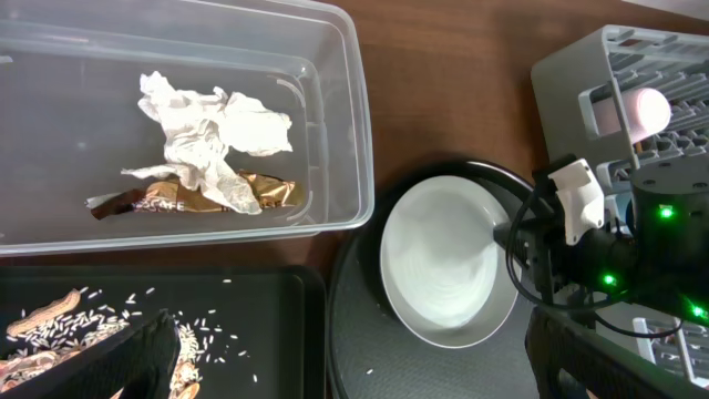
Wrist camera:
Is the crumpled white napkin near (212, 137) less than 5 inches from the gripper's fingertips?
Nope

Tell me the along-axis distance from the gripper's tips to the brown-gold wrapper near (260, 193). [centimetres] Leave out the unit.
22.4

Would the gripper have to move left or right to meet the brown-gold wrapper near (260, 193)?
left

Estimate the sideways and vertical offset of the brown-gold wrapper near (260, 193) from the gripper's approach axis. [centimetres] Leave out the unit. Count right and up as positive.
-8.5, -6.5

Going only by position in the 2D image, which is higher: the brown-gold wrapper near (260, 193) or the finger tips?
The brown-gold wrapper near (260, 193)

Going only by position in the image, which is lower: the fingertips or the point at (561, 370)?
The point at (561, 370)

